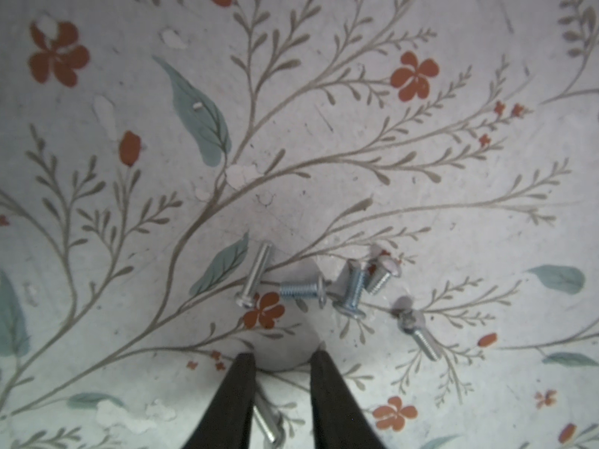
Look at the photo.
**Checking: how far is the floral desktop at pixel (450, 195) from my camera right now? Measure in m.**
roughly 0.088 metres

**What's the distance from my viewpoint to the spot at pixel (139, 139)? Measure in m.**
roughly 0.074 metres

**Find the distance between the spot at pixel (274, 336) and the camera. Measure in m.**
roughly 0.093 metres

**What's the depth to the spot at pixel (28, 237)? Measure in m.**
roughly 0.077 metres

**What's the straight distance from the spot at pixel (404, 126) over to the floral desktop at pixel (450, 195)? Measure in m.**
roughly 0.028 metres

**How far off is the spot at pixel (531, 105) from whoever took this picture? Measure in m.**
roughly 0.084 metres

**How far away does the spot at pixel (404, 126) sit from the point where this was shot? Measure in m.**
roughly 0.082 metres

